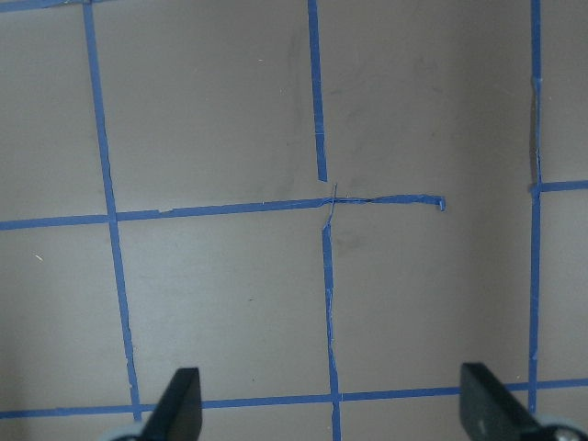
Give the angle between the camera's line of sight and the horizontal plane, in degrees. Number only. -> 82
